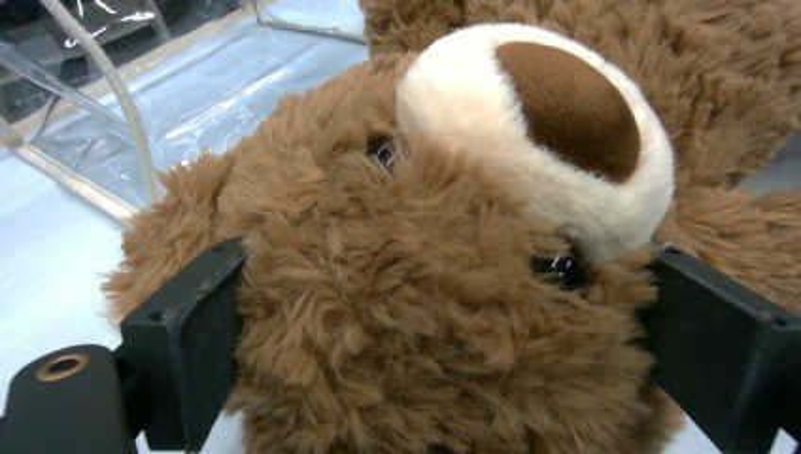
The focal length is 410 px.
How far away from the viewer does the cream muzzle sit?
74 mm
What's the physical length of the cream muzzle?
56 mm
